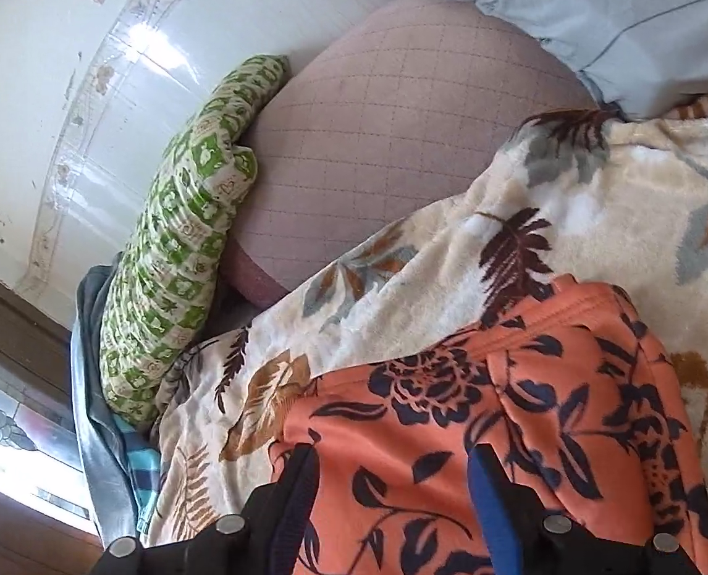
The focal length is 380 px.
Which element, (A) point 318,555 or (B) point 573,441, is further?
(A) point 318,555

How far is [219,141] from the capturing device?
376 mm

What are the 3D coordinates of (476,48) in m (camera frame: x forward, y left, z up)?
(0.309, -0.111, 0.243)

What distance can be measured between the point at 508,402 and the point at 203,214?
1.261ft

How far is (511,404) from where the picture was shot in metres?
0.152

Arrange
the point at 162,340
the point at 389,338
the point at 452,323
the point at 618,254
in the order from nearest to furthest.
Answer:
the point at 618,254
the point at 452,323
the point at 389,338
the point at 162,340

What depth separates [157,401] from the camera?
0.566 metres

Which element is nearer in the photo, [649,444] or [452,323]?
[649,444]

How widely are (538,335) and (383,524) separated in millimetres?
121

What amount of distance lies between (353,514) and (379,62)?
411 millimetres

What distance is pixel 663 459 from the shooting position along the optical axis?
99mm

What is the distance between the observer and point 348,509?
6.76 inches

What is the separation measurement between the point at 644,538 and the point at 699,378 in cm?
9.5

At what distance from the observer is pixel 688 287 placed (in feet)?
0.497

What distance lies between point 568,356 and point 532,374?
1.8cm

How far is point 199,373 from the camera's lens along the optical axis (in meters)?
0.527

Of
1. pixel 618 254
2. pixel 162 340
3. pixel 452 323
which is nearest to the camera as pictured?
pixel 618 254

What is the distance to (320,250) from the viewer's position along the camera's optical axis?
472 millimetres

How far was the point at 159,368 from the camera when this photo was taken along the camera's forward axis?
20.66 inches

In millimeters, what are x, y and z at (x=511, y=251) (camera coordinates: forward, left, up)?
(265, -116, 29)

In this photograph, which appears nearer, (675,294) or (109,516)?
(675,294)

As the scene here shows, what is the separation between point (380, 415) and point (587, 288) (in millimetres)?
135

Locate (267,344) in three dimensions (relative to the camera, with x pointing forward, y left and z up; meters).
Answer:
(0.461, 0.108, -0.068)
